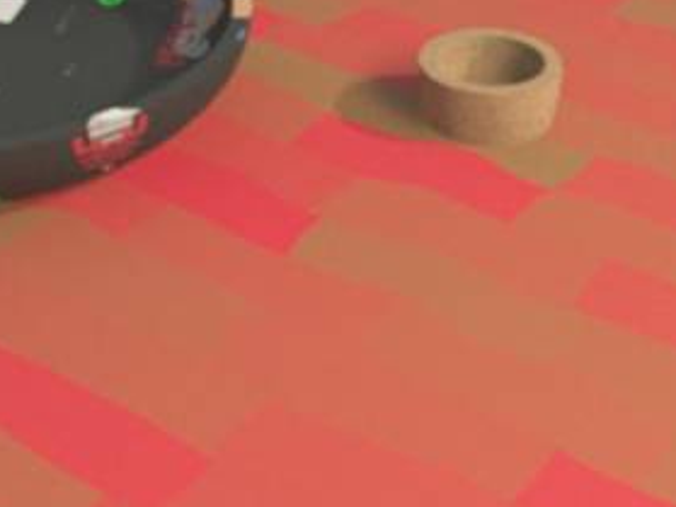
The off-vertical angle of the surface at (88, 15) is 90 degrees.
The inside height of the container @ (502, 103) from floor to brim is 9 millimeters.
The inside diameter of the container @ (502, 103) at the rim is 23 millimeters.
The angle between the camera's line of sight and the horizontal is 35 degrees.
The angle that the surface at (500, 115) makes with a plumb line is 3 degrees.
